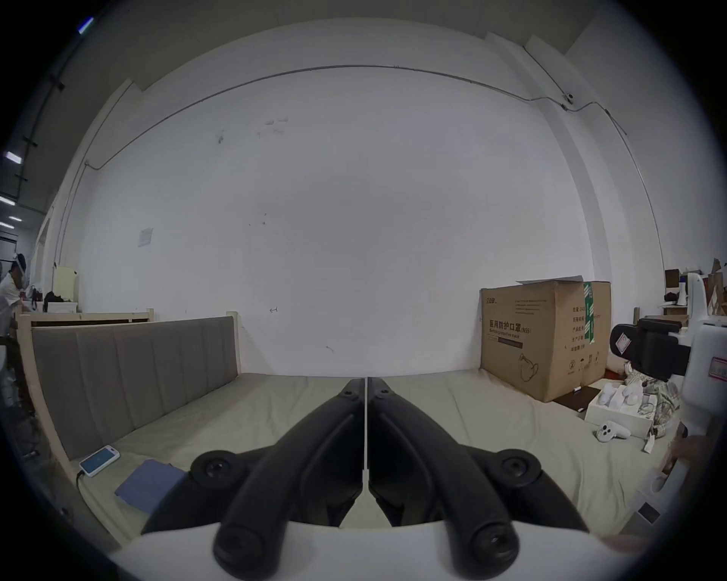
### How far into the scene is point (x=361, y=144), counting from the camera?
Around 1.25 metres.

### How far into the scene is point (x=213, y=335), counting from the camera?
Around 0.91 metres.

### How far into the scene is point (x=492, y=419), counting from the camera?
Around 0.57 metres.

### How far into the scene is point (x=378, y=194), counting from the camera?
Around 1.23 metres.

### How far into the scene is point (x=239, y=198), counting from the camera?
Around 1.23 metres.

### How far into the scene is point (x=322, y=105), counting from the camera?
Around 1.28 metres.

